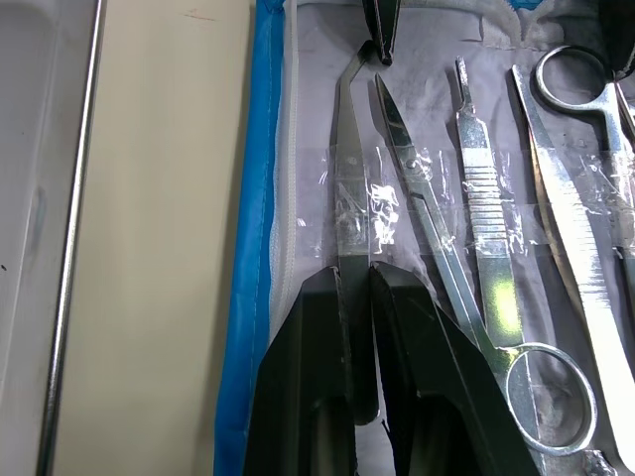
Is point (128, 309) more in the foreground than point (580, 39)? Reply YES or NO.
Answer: YES.
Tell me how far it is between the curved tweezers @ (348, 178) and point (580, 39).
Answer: 3.9 in.
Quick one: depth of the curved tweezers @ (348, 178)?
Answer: 4.5 in.
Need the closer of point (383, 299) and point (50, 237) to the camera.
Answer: Point (383, 299).
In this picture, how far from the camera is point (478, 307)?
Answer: 4.0 in.
